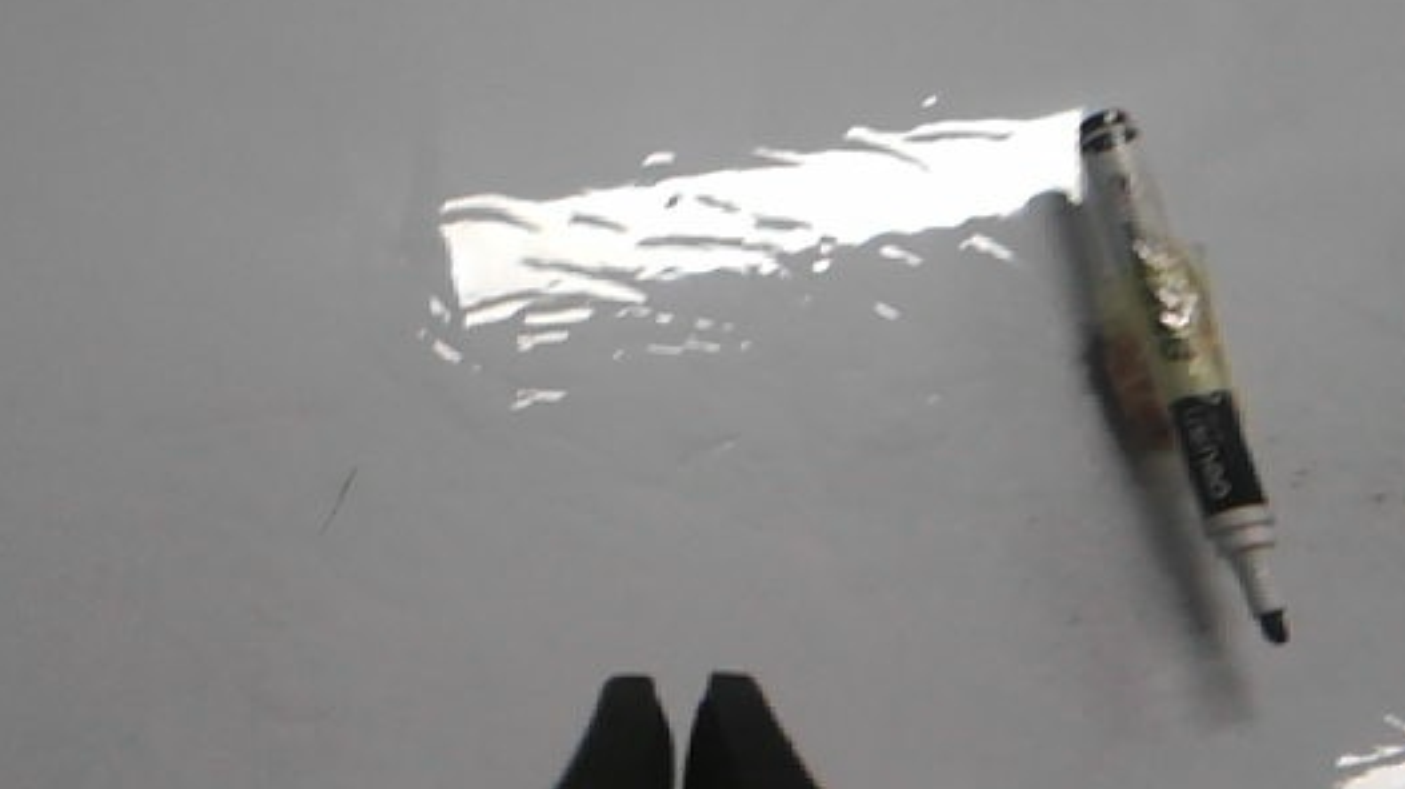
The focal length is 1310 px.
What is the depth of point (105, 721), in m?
0.28
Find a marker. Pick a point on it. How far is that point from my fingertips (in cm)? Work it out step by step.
Where the fingertips would meet: pixel (674, 771), depth: about 11.6 cm
Marker: pixel (1153, 291), depth: about 31.5 cm
Ahead = object depth - fingertip depth = 31.5 - 11.6 = 19.9 cm
Right of the fingertips: about 11.3 cm
Down from the fingertips: about -5.8 cm
Distance = sqrt(ahead^2 + right^2 + down^2) = sqrt(19.9^2 + 11.3^2 + (-5.8)^2) = 23.6 cm
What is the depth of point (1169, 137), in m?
0.36
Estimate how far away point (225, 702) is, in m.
0.28
